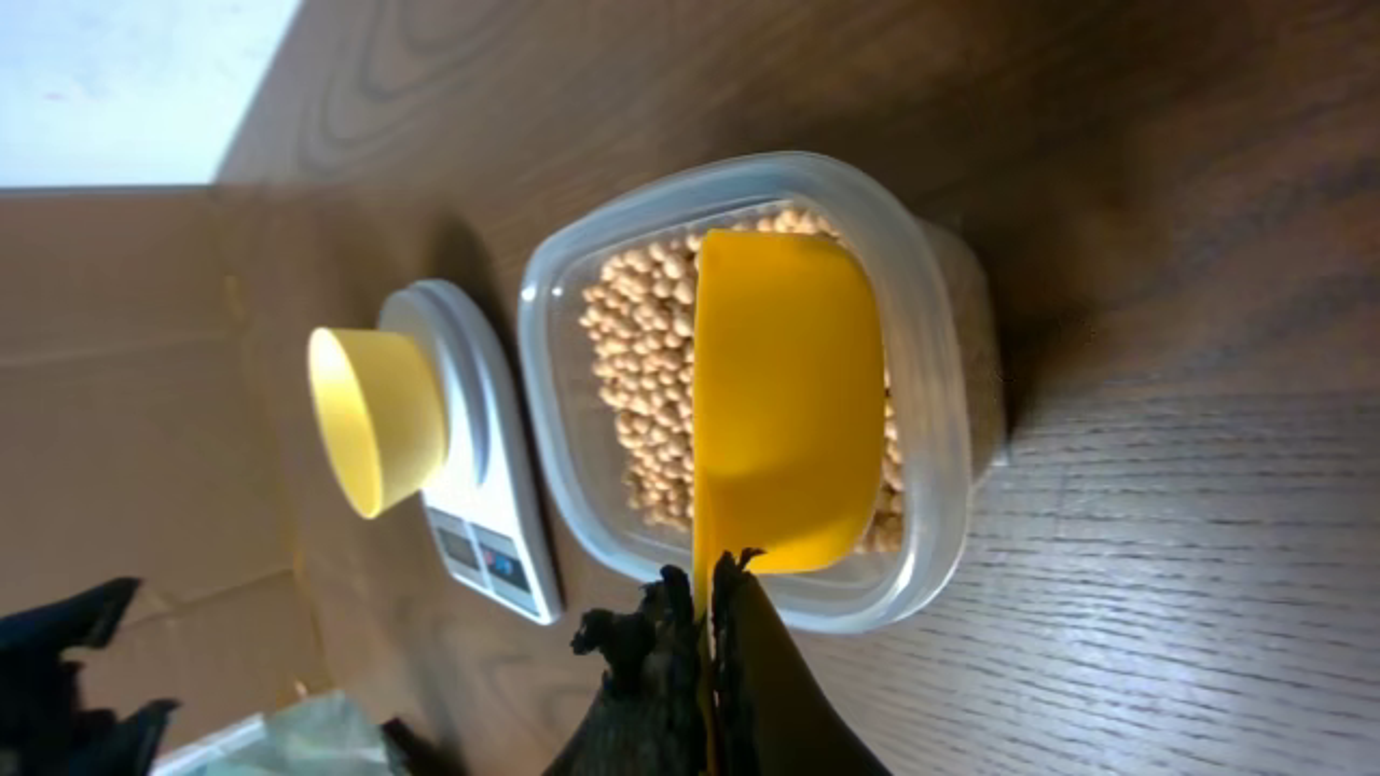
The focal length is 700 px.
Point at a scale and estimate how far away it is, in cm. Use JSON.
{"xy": [477, 492], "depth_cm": 44.5}
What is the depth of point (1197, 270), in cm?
16.0
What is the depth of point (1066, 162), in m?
0.18
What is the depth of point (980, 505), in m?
0.21
